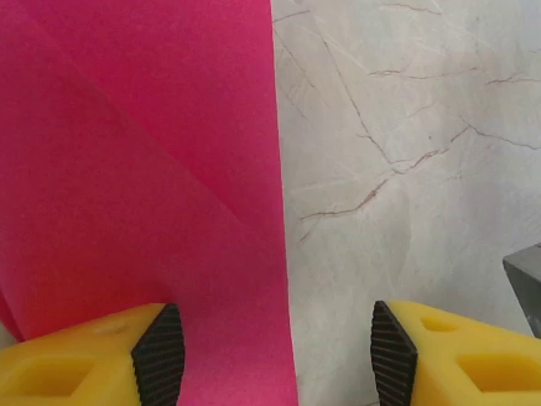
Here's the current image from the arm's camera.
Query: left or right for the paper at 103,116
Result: left
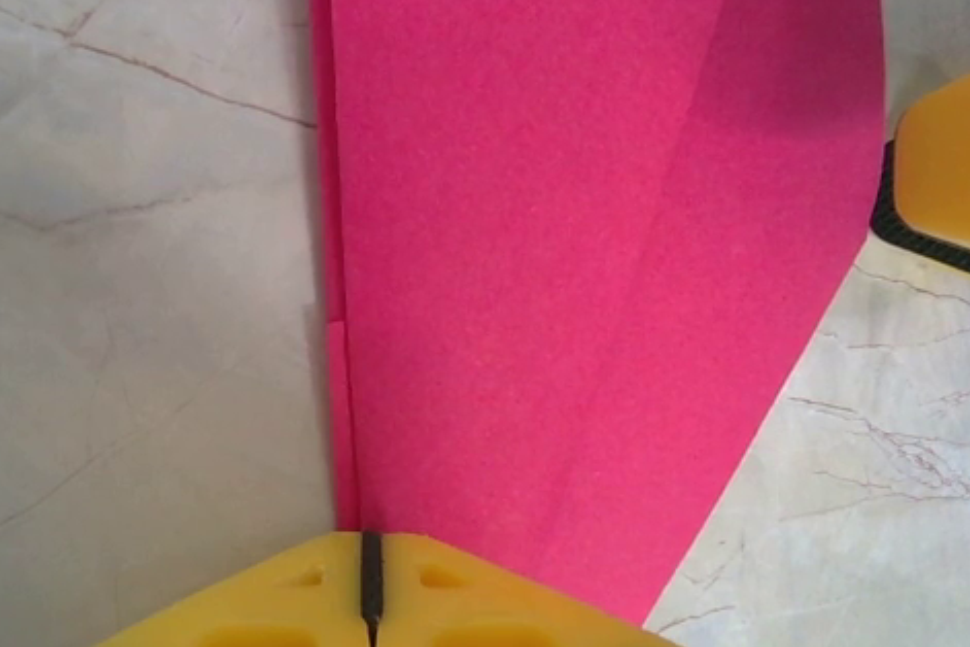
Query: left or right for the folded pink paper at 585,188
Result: right
